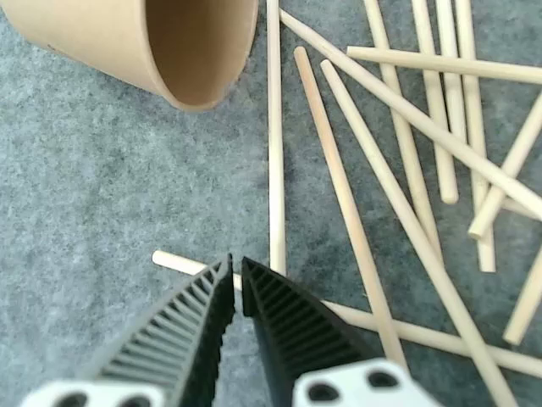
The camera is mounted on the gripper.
Quick one: depth of pixel (119, 91)? Measure in centimeters. Number only. -> 16.8
Quick one: depth of pixel (197, 292)? Measure in centimeters. Number only. -> 10.7
Quick one: depth of pixel (469, 342)? Measure in centimeters. Number only. -> 12.5
